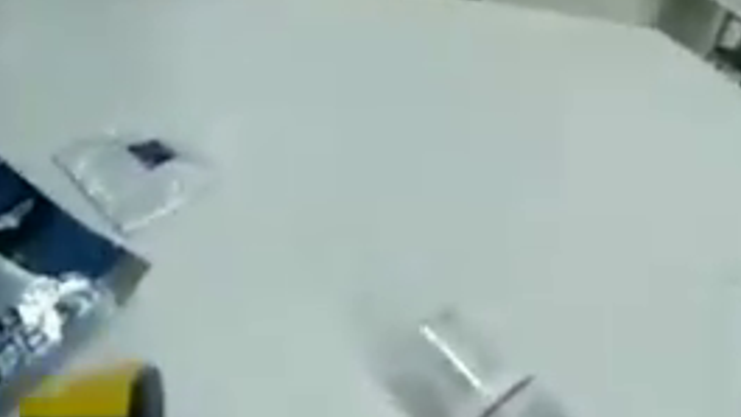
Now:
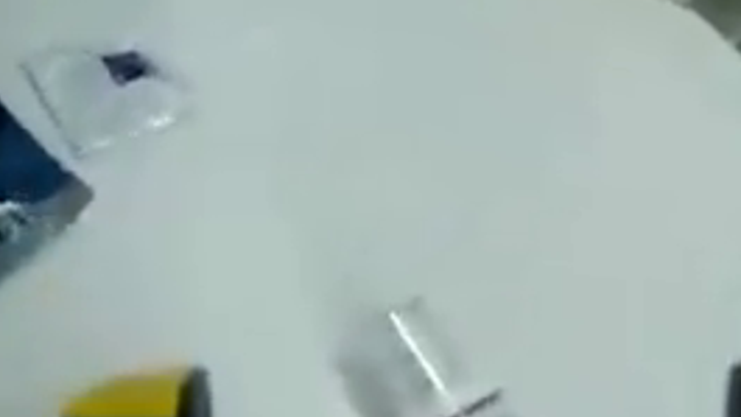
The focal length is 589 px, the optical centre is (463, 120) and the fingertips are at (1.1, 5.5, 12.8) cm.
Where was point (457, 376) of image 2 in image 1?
[491, 371]
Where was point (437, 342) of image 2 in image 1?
[470, 346]
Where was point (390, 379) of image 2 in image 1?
[435, 384]
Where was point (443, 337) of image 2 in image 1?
[476, 341]
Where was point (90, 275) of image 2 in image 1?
[156, 333]
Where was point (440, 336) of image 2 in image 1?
[473, 340]
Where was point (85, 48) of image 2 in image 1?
[110, 140]
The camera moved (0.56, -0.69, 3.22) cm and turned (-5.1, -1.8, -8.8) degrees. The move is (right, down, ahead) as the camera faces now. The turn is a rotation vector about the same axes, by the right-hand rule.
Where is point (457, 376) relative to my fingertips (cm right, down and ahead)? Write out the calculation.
Same point in image 1: (491, 371)
Lens distortion: large, but it mostly cancels out here
With the camera's turn undone = (491, 371) rotated by (5.1, 1.8, 8.8) degrees = (475, 314)
Disparity in y = 314 − 376 = -62 px
Pixels from centre = 314 − 120 = 194 px
Depth = (focal length × move down − pixels from centre × move ahead) ÷ disparity = (589 × (-0.69) − 194 × 3.22) ÷ (-62) = (-406.41 − 624.68) ÷ (-62) = -1031.09 ÷ (-62) = 16.6 cm
Right of the camera ≈ -0.2 cm
Down from the camera ≈ 7.7 cm
Offset = (right, down, depth) − fingertips = (-0.2, 7.7, 16.6) − (1.1, 5.5, 12.8) = (-1.3, 2.2, 3.8) cm
Between the fingers? no
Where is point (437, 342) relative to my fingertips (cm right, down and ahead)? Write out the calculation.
Same point in image 1: (470, 346)
Lens distortion: small
With the camera's turn undone = (470, 346) rotated by (5.1, 1.8, 8.8) degrees = (458, 288)
Disparity in y = 288 − 342 = -54 px
Pixels from centre = 288 − 120 = 168 px
Depth = (focal length × move down − pixels from centre × move ahead) ÷ disparity = (589 × (-0.69) − 168 × 3.22) ÷ (-54) = (-406.41 − 540.96) ÷ (-54) = -947.37 ÷ (-54) = 17.5 cm
Right of the camera ≈ -0.8 cm
Down from the camera ≈ 7.0 cm
Offset = (right, down, depth) − fingertips = (-0.8, 7.0, 17.5) − (1.1, 5.5, 12.8) = (-1.9, 1.5, 4.7) cm
Between the fingers? no
